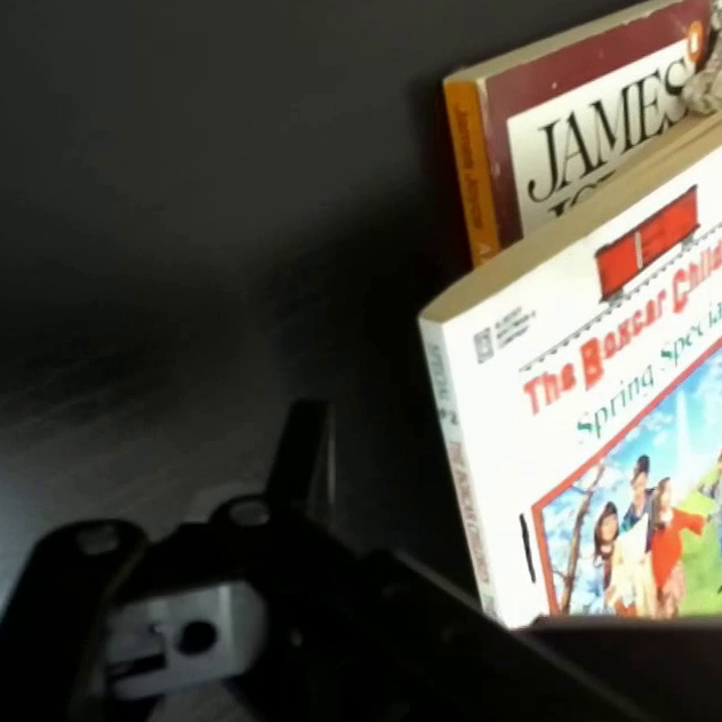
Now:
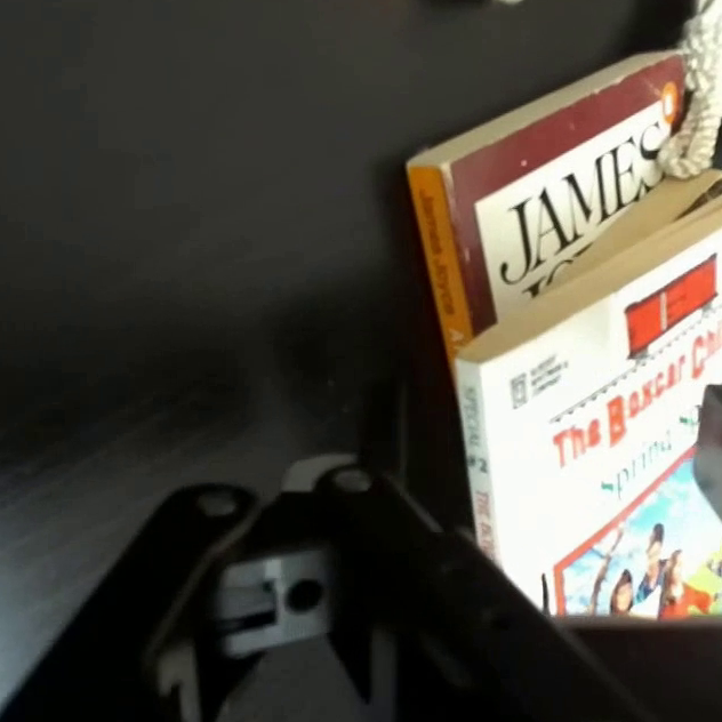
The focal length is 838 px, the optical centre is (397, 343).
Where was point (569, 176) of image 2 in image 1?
[596, 103]
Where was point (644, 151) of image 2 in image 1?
[669, 86]
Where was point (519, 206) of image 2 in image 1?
[548, 126]
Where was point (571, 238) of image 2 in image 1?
[596, 163]
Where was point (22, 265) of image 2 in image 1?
[93, 141]
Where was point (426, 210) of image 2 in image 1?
[460, 125]
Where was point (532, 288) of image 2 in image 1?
[557, 207]
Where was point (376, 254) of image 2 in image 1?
[411, 165]
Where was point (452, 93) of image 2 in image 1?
[489, 16]
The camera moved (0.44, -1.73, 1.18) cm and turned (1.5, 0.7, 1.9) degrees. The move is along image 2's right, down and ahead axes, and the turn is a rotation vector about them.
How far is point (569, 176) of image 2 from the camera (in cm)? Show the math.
Match in image 1: (596, 103)
Lens distortion: small
Corrected for the turn = (596, 103) rotated by (-1.5, -0.7, -1.9) degrees = (576, 121)
Parallax in y = 121 - 176 = -55 px
Pixels from centre = 121 - 343 = -222 px
Depth = (focal length · move down - pixels from centre · move ahead) / parallax = (838 · (-1.73) - (-222) · 1.18) / (-55) = (-1449.74 - (-261.96)) / (-55) = -1187.78 / (-55) = 21.6 cm
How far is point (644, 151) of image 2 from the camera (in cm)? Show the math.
Match in image 1: (669, 86)
Lens distortion: small
Corrected for the turn = (669, 86) rotated by (-1.5, -0.7, -1.9) degrees = (647, 102)
Parallax in y = 102 - 151 = -49 px
Pixels from centre = 102 - 343 = -241 px
Depth = (focal length · move down - pixels from centre · move ahead) / parallax = (838 · (-1.73) - (-241) · 1.18) / (-49) = (-1449.74 - (-284.38)) / (-49) = -1165.36 / (-49) = 23.8 cm
